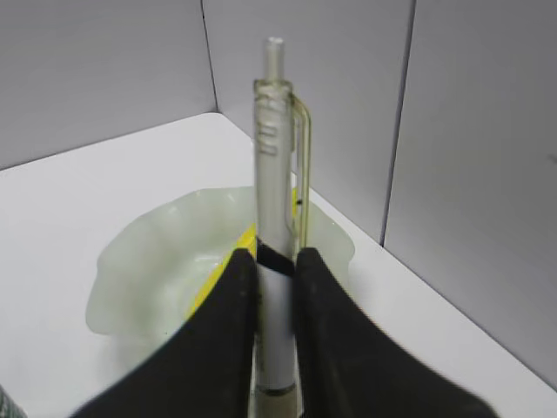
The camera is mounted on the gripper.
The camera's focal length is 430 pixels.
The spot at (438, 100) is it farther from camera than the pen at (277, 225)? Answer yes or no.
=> yes
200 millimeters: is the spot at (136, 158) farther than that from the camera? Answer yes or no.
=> yes
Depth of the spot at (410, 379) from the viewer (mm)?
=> Looks like 63 millimeters.
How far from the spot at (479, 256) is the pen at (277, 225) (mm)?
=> Straight line: 264 millimeters.
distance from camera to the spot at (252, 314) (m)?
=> Depth: 0.102 meters.
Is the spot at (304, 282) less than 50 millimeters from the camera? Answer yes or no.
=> no
